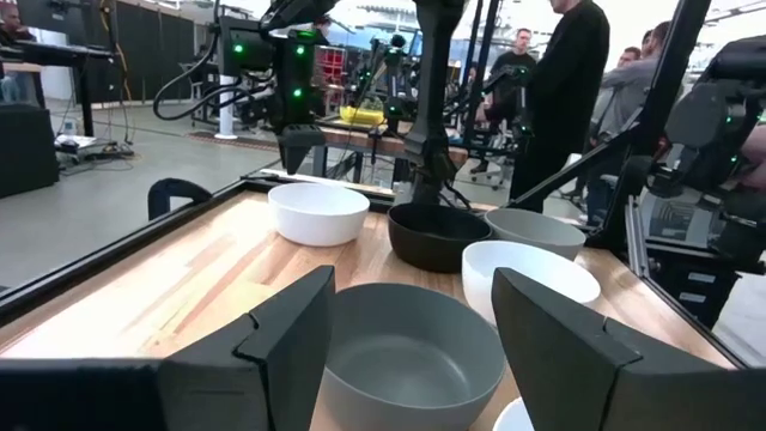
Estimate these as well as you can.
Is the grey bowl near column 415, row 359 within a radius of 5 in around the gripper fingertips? no
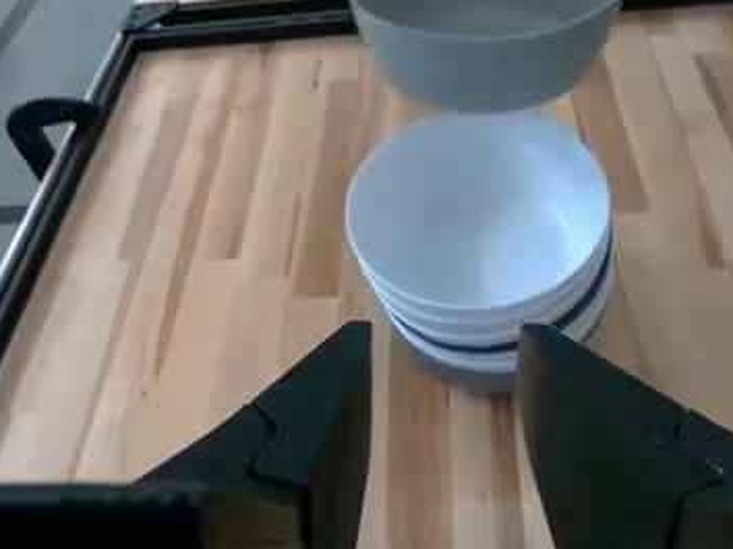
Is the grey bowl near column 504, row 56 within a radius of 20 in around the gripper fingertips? yes
